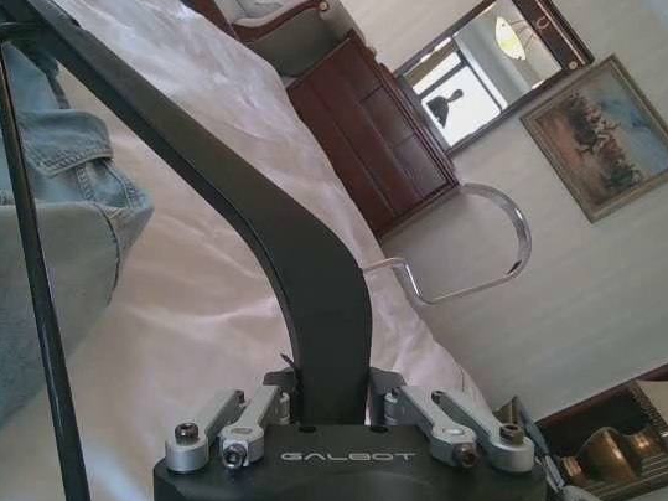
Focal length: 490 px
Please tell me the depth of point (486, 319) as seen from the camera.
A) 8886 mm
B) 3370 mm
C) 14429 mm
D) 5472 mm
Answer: B)
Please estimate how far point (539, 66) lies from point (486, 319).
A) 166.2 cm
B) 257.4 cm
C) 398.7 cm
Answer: A)
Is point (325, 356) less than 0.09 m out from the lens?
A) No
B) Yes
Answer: A)
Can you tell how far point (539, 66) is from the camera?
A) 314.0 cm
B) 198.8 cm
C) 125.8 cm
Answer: A)
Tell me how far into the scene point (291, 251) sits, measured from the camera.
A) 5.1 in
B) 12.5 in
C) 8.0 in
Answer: C)
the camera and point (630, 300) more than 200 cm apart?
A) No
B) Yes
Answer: B)
